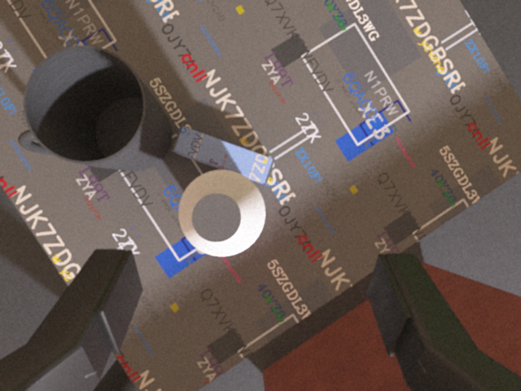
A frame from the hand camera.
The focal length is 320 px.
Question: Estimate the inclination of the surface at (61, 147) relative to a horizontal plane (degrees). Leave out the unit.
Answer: 89

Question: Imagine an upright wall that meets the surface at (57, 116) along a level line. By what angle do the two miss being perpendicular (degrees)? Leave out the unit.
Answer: 89

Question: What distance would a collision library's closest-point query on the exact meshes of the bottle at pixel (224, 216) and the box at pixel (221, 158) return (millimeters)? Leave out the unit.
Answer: 7

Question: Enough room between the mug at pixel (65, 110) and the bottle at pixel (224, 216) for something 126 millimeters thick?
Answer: nope

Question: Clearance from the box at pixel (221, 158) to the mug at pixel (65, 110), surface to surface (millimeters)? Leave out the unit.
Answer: 10

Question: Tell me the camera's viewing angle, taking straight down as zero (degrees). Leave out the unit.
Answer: 4

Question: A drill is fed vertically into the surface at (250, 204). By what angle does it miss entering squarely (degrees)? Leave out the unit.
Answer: 62

